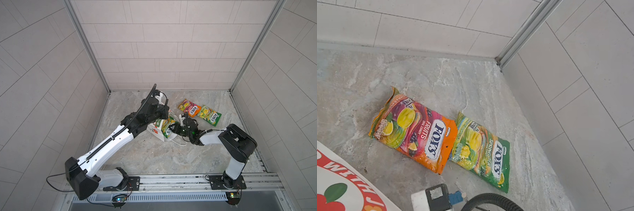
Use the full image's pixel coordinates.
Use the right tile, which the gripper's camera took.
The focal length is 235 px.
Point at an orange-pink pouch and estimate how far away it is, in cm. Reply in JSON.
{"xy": [414, 135], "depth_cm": 46.8}
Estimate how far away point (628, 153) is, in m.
0.573
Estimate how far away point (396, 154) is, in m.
0.462
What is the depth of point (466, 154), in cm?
51.1
